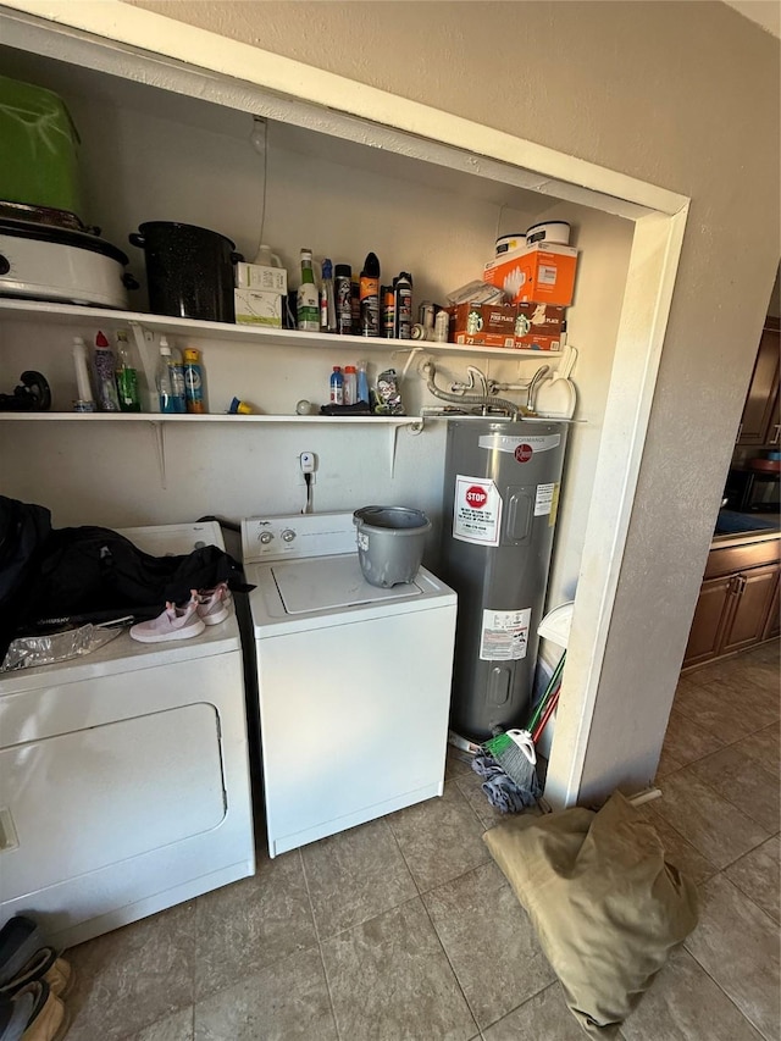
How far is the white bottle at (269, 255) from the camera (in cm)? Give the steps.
Opposite edges: (253, 262), (282, 262)
Physical size parallel to the image plane: about 10.0 cm
Size in pixels = 282 - 253 = 29 px
Focal length: about 440 px
Distance from the camera = focal length * physical size / size in pixels = 440 * 10.0 / 29 = 151.7 cm
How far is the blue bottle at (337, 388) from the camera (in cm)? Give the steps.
Opposite edges: (336, 365), (337, 405)
Physical size parallel to the image plane: about 15.6 cm
Size in pixels = sqrt((337 - 336)^2 + (405 - 365)^2) = 40 px
Distance from the camera = focal length * physical size / size in pixels = 440 * 15.6 / 40 = 171.6 cm
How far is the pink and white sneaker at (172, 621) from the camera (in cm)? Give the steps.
Opposite edges: (130, 636), (199, 605)
Physical size parallel to the image plane: about 20.1 cm
Size in pixels = sqrt((199 - 130)^2 + (636 - 605)^2) = 76 px
Distance from the camera = focal length * physical size / size in pixels = 440 * 20.1 / 76 = 116.4 cm
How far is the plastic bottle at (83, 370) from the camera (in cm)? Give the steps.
Opposite edges: (81, 337), (84, 412)
Physical size parallel to the image plane: about 23.3 cm
Size in pixels = sqrt((84 - 81)^2 + (412 - 337)^2) = 75 px
Distance from the camera = focal length * physical size / size in pixels = 440 * 23.3 / 75 = 136.7 cm
